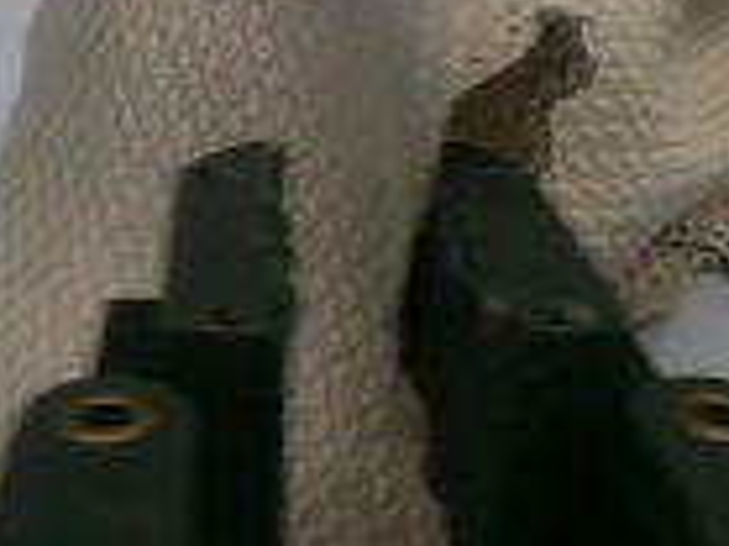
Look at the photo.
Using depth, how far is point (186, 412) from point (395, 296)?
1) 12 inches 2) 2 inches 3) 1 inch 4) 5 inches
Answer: 3
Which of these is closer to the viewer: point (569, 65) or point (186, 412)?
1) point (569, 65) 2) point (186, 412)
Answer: 2
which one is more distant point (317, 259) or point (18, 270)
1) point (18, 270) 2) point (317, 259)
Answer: 1
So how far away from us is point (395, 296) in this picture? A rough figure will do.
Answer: 4 inches
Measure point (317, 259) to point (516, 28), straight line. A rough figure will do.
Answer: 1 inch
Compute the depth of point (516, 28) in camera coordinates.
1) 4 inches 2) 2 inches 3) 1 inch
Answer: 1
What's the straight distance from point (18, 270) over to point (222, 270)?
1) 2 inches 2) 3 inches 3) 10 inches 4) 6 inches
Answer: 1
